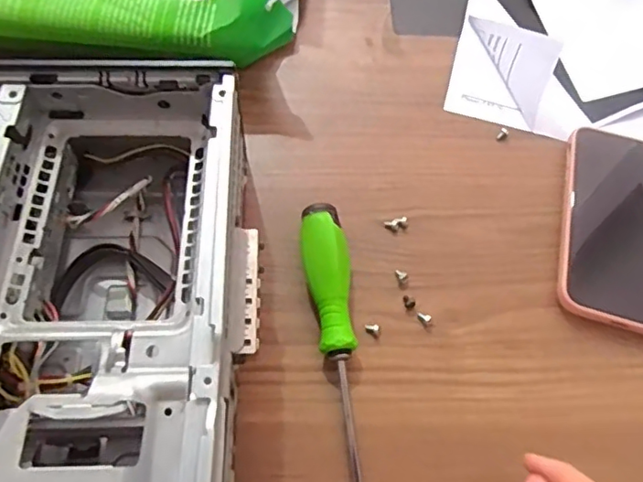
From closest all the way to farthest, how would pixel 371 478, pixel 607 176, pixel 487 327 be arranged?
pixel 371 478 → pixel 487 327 → pixel 607 176

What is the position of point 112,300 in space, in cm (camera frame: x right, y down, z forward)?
(-13.2, 3.6, 36.8)

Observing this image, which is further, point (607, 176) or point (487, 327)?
point (607, 176)

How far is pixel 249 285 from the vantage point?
0.314 metres

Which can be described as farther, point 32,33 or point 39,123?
point 32,33

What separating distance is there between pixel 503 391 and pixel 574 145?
19.6 centimetres

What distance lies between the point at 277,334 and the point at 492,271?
0.151 m

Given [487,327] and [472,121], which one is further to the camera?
[472,121]

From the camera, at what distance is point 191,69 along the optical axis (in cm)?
32.9

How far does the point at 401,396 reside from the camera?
0.353 m

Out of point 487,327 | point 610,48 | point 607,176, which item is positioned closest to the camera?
point 487,327

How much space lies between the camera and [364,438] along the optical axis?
339 mm

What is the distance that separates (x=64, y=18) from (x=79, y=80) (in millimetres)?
111

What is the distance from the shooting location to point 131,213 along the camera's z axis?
0.389 meters

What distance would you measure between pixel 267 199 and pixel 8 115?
171mm

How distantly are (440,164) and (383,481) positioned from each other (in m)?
0.221

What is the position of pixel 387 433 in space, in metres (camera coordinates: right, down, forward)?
(0.038, 0.109, 0.342)

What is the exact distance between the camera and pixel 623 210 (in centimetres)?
40.5

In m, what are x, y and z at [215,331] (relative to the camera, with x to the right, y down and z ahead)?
(-0.048, 0.040, 0.265)

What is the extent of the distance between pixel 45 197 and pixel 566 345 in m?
0.332

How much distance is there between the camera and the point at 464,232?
40.6 cm

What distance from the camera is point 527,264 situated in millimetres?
393

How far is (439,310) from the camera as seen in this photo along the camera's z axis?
375 millimetres
